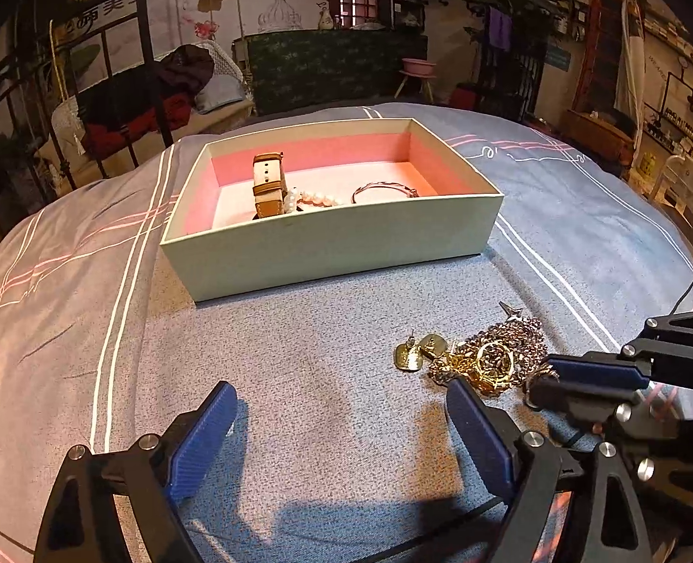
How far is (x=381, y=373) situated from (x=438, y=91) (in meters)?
3.28

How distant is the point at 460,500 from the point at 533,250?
0.614 ft

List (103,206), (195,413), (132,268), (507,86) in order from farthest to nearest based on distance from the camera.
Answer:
(507,86) → (103,206) → (132,268) → (195,413)

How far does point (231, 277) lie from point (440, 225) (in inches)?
4.90

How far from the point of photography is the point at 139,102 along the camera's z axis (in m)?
0.97

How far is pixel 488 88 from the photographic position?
154.2 centimetres

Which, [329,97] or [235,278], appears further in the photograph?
[329,97]

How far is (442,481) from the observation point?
0.307ft

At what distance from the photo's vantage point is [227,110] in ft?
3.77

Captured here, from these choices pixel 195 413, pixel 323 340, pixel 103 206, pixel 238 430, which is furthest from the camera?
pixel 103 206

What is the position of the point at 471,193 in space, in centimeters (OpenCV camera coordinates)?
(9.0, -6.4, 19.1)

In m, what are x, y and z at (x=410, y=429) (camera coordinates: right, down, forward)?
(0.028, 0.063, 0.112)

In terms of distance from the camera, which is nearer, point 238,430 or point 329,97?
point 238,430

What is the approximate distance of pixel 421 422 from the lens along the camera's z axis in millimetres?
114

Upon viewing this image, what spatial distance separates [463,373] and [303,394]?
0.07 m

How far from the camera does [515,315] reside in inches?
6.06

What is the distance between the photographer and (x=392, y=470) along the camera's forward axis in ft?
0.33

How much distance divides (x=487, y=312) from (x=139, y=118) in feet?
5.14

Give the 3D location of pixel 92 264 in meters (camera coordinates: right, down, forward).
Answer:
(-0.251, -0.023, 0.208)

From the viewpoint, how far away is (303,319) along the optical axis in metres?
0.15

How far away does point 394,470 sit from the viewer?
0.326ft

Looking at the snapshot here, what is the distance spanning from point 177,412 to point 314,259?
0.11 metres

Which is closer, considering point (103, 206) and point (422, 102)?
point (103, 206)
